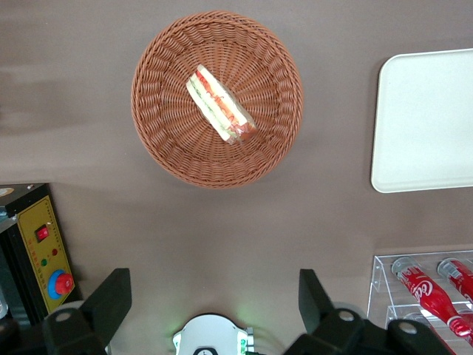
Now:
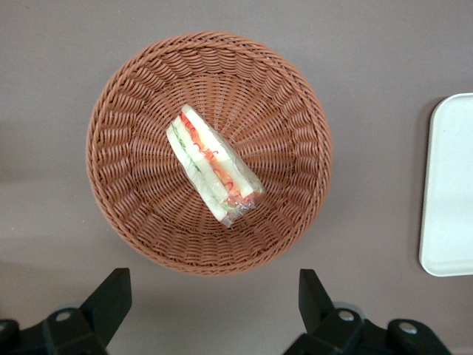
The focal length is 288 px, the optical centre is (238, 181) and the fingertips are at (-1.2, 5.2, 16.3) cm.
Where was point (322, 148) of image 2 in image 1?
[296, 95]
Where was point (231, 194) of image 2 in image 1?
[232, 123]
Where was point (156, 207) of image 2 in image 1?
[178, 141]
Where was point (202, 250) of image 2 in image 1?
[212, 172]
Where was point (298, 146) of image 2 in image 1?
[281, 94]
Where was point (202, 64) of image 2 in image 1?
[211, 34]
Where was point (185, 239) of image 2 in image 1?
[200, 165]
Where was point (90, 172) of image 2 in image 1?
[134, 114]
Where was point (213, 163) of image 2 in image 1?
[220, 104]
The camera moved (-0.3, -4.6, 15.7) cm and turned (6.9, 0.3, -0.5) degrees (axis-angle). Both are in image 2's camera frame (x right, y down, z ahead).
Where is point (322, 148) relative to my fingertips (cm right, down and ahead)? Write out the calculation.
Match in image 1: (296, 95)
Lens distortion: small
Corrected for the turn = (296, 95) rotated by (-6.9, -0.3, 0.5) degrees = (293, 132)
Shift in x = 293 - 322 = -29 px
Pixels from centre = 293 - 238 = 55 px
Depth = (focal length * move right - pixels from centre * move ahead) / shift = (288 * (-0.3) - 55 * 15.7) / (-29) = (-86.4 - 863.5) / (-29) = -949.9 / (-29) = 32.8 cm
Right of the camera = (x - centre x) * depth / focal length = (322 - 238) * 32.8 / 288 = 9.6 cm
Down from the camera = (y - centre y) * depth / focal length = (148 - 181) * 32.8 / 288 = -3.8 cm
From the fingertips = (right, down, depth) - fingertips = (9.6, -3.8, 32.8) - (-1.2, 5.2, 16.3) = (10.8, -9.0, 16.5) cm
Would closing now pinch that exact spot? no
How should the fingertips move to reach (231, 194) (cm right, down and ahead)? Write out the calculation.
Match in image 1: (232, 123)
Lens distortion: small
Corrected for the turn = (232, 123) rotated by (-6.9, -0.3, 0.5) degrees = (231, 158)
Shift in y = 158 - 194 = -36 px
Pixels from centre = 158 - 181 = -23 px
Depth = (focal length * move down - pixels from centre * move ahead) / shift = (288 * (-4.6) - (-23) * 15.7) / (-36) = (-1324.8 - (-361.1)) / (-36) = -963.7 / (-36) = 26.8 cm
Right of the camera = (x - centre x) * depth / focal length = (231 - 238) * 26.8 / 288 = -0.7 cm
Down from the camera = (y - centre y) * depth / focal length = (194 - 181) * 26.8 / 288 = 1.2 cm
From the fingertips = (right, down, depth) - fingertips = (-0.7, 1.2, 26.8) - (-1.2, 5.2, 16.3) = (0.5, -4.0, 10.5) cm
Would closing now pinch that exact spot? no
